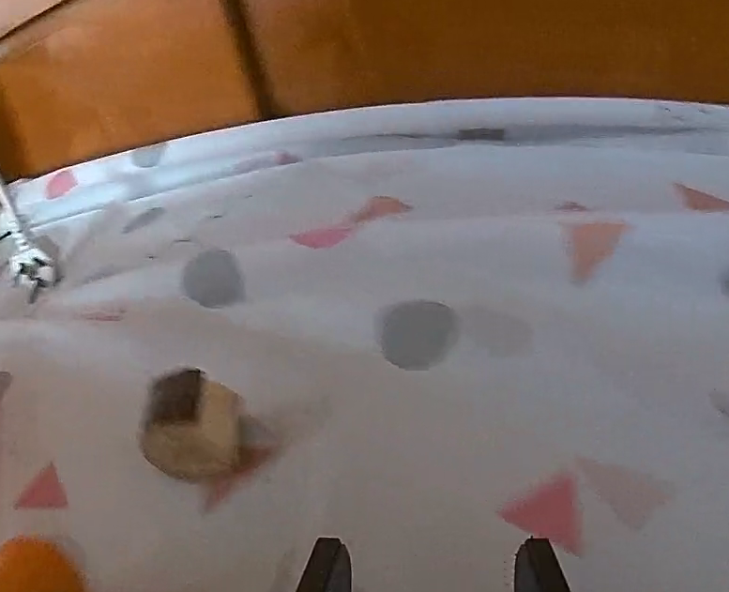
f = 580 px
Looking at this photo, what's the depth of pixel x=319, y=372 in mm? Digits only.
210

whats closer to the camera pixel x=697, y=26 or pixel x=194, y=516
pixel x=194, y=516

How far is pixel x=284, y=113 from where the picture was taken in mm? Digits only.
383

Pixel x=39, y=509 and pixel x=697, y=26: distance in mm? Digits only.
410

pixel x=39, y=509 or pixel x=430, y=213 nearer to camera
pixel x=39, y=509

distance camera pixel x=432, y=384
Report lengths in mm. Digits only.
194

